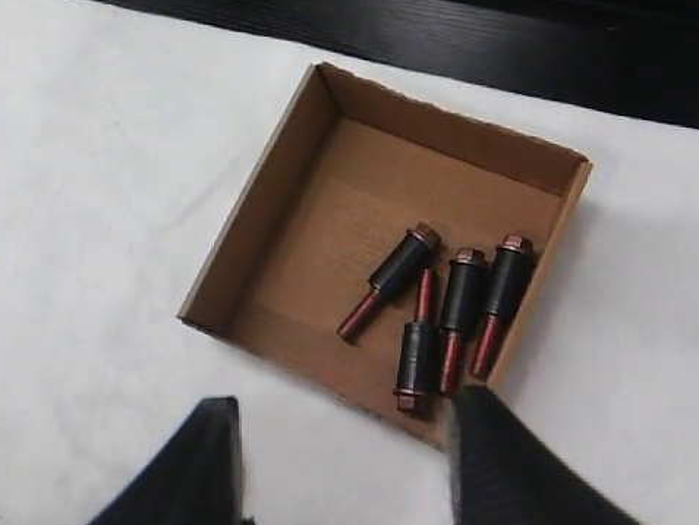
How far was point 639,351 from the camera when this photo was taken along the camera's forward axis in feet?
1.123

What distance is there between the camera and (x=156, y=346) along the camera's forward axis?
1.269 ft

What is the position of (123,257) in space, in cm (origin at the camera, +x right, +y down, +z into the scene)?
(-12.8, -0.3, 40.6)

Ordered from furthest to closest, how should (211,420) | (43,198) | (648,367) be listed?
(43,198) → (648,367) → (211,420)

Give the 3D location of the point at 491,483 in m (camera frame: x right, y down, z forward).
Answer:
(0.018, 0.027, 0.092)

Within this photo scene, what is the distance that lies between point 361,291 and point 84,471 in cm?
16.9

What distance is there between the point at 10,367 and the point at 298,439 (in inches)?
6.44

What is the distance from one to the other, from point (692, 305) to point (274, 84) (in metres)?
0.253

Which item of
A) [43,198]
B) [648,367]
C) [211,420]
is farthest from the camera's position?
[43,198]

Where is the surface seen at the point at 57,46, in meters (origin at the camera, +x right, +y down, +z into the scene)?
(-0.185, -0.137, 0.450)

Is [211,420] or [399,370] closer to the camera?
[211,420]

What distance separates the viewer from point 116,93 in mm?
435

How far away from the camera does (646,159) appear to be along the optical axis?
360mm

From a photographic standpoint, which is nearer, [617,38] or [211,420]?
[211,420]

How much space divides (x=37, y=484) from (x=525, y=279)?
0.880 feet

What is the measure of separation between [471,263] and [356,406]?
9.1 cm

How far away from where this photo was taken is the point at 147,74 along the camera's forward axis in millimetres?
436

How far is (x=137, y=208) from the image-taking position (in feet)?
1.355

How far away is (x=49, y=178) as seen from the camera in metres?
0.425

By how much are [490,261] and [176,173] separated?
0.611 feet

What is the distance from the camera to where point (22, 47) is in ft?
1.486

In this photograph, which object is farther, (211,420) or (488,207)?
(488,207)

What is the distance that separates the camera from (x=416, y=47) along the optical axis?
16.30 inches
